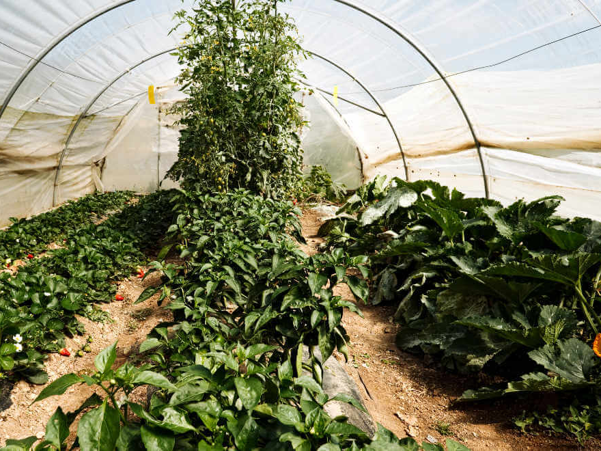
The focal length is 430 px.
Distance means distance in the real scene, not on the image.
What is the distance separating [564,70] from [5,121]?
6562 millimetres

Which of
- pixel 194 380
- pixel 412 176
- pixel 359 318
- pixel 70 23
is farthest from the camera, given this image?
pixel 412 176

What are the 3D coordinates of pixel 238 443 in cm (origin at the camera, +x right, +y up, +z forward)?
(-20, -68, 131)

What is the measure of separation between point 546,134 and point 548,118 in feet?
0.62

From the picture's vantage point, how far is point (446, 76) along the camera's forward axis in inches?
229

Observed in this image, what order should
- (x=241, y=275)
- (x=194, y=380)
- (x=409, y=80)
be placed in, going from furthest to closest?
(x=409, y=80) → (x=241, y=275) → (x=194, y=380)

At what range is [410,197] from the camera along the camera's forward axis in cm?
507

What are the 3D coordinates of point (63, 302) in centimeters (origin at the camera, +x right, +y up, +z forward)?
(-177, -58, 295)

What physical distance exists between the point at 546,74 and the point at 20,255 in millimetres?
6113

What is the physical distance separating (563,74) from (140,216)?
538cm

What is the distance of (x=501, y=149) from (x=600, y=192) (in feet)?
4.23

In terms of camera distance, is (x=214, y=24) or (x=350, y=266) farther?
(x=214, y=24)

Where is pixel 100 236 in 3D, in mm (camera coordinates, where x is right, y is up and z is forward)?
(-2535, -136, 5071)

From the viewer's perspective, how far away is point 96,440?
1.24 m

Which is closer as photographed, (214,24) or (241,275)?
(241,275)

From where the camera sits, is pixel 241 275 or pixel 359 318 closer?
pixel 241 275

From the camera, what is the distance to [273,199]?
5287 millimetres

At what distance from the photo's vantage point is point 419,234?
3.97 metres

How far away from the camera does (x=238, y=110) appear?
15.9ft

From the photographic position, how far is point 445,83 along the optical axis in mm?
5919

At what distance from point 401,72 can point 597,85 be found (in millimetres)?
2671

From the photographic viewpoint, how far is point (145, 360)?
113 inches

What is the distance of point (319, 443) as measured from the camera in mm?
1377
